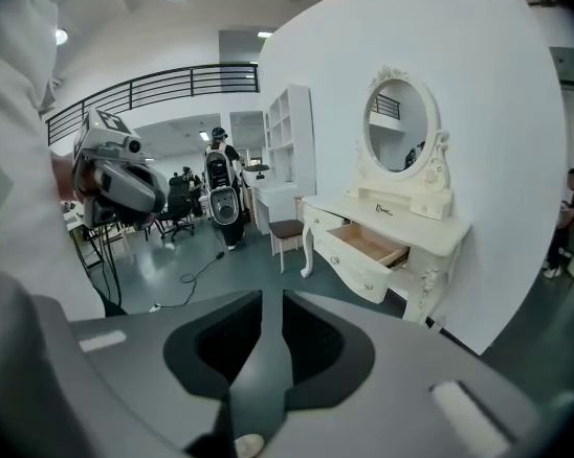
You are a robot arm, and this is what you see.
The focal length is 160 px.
(1) Hey, which is nearer the camera, point (338, 181) or point (362, 287)?
Solution: point (362, 287)
(2) distance camera point (347, 296)
Report lengths in feet. Roughly is fine.
Solution: approx. 4 ft
(3) Tell me the distance from the viewpoint to point (384, 219). Report lengths in feet. Roughly is fine.
Solution: approx. 2 ft
(4) What distance is point (232, 71) from the camera at in feet? Roughly is fine.
Solution: approx. 8 ft
(5) Estimate how far from the lens point (372, 222) is. Report lengths in feet. Roughly is fine.
Solution: approx. 2 ft
